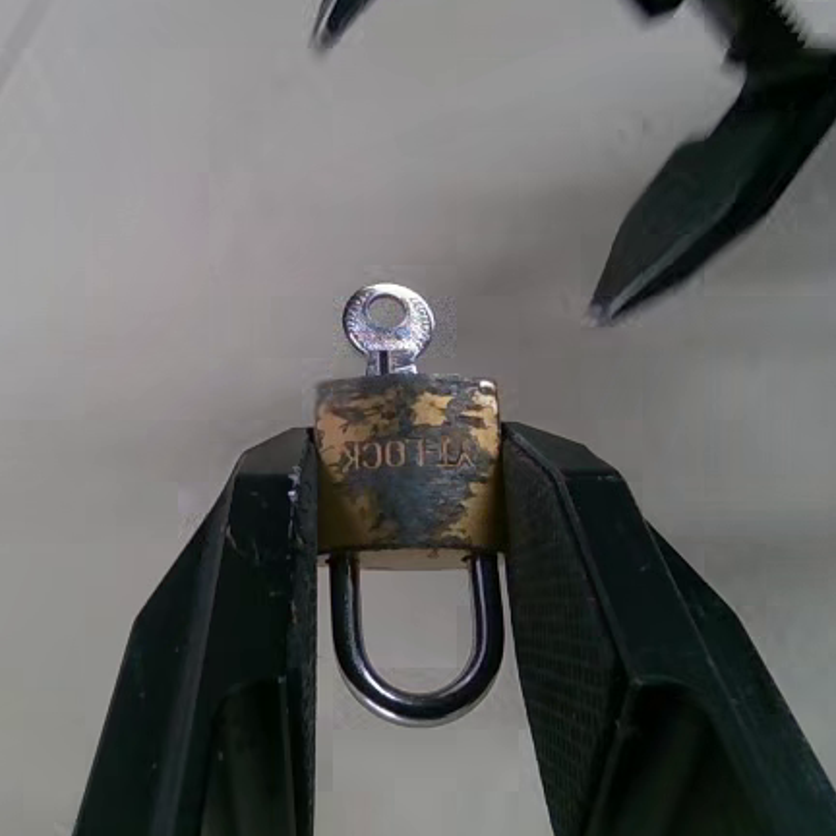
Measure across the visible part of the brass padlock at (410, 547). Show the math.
True size ≈ 5.5 cm
Endpoints: (406, 288), (413, 722)
Size in pixels = √((413 - 406)² + (722 - 288)²) = 434 px
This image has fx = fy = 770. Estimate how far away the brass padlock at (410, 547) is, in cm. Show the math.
Depth = focal length · true size / size in pixels = 770 · 5.5 / 434 = 9.8 cm
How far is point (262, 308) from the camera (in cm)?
19.0
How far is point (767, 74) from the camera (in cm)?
15.1
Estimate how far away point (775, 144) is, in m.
0.14
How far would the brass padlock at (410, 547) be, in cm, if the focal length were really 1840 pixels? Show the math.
Depth = focal length · true size / size in pixels = 1840 · 5.5 / 434 = 23.3 cm
